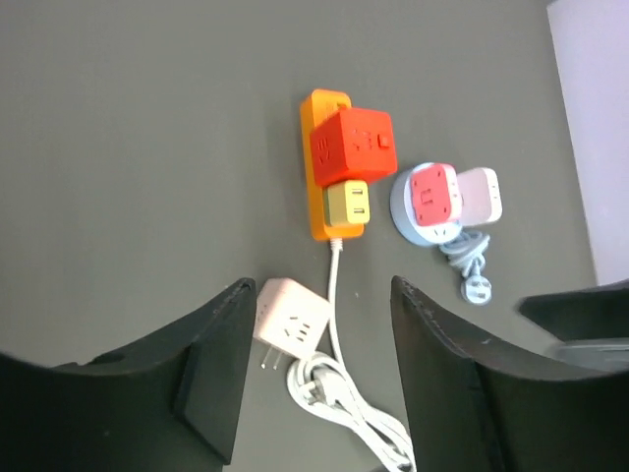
Suppose the picture is reflected across a vertical line. Would the adapter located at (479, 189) then sit to the left or right of the orange power strip?
Answer:
left
Scanning the picture left to right like English text, which would you reach first, the plug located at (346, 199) or the adapter?
Answer:
the plug
